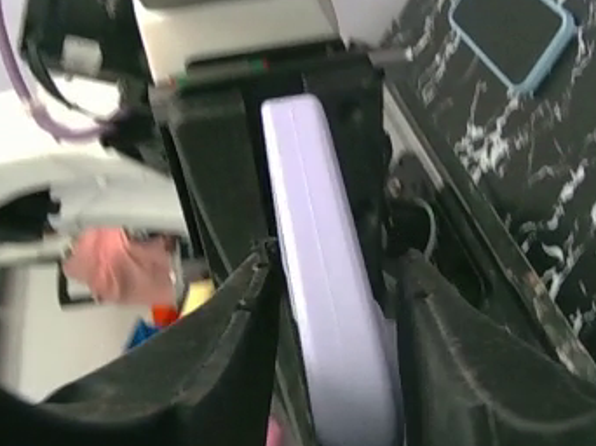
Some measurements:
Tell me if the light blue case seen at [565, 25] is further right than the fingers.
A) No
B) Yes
B) Yes
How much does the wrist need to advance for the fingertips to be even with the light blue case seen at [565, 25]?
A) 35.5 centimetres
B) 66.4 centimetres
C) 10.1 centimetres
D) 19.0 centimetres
A) 35.5 centimetres
